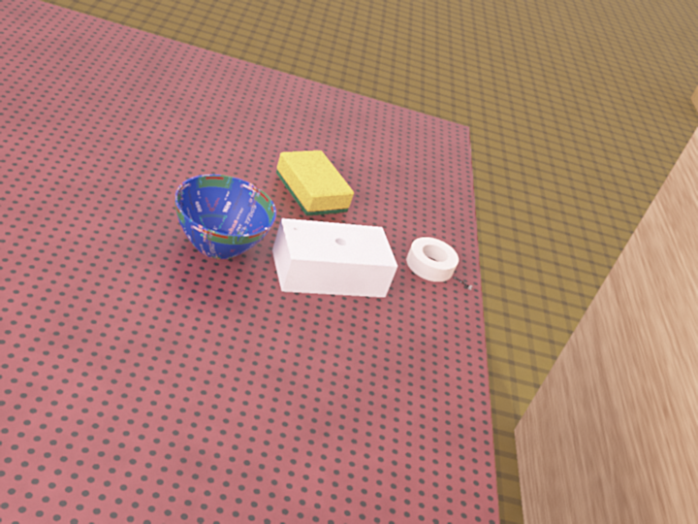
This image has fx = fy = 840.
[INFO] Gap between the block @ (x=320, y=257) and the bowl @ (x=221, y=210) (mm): 10
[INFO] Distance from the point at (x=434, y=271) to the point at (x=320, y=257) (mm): 156
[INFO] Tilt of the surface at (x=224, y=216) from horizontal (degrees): 55
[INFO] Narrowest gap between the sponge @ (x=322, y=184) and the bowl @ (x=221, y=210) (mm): 80
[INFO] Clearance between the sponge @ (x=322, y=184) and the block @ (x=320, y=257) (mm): 68
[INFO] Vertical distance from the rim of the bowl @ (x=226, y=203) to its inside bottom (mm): 52
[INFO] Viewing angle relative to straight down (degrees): 53
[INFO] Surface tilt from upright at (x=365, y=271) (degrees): 0
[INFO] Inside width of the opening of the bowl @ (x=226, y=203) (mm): 102
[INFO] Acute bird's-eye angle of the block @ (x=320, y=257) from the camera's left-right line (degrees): 13
